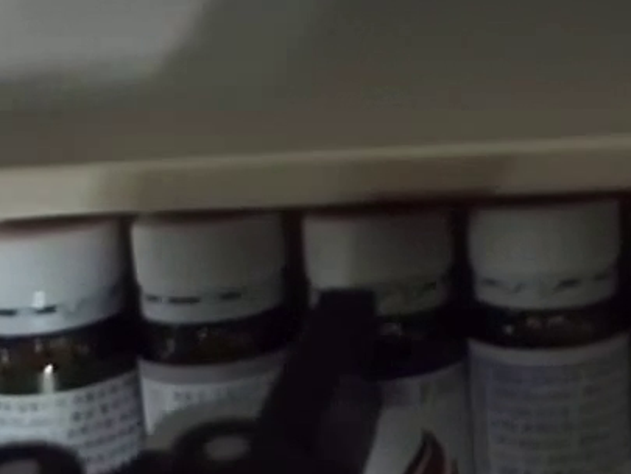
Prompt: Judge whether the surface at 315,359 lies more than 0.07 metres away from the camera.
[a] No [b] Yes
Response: [b]

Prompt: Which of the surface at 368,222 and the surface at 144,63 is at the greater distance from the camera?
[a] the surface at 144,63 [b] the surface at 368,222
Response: [a]

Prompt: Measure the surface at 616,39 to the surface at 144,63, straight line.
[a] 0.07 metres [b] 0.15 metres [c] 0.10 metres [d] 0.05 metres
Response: [a]

